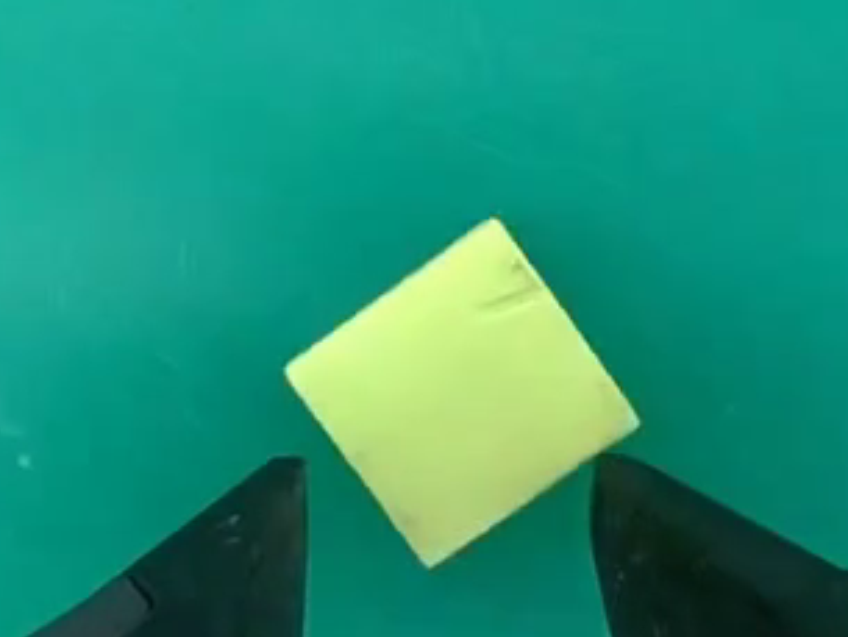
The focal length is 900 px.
How wide must the gripper open to fit around the yellow-green cube?

3.1 cm

